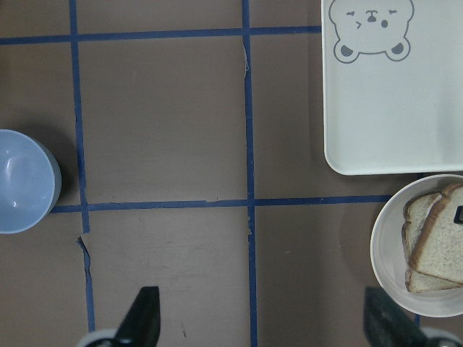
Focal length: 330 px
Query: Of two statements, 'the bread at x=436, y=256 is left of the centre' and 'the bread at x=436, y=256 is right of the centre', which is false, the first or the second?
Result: The first
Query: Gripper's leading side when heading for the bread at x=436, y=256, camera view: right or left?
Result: Right
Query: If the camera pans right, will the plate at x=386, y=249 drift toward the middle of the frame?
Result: Yes
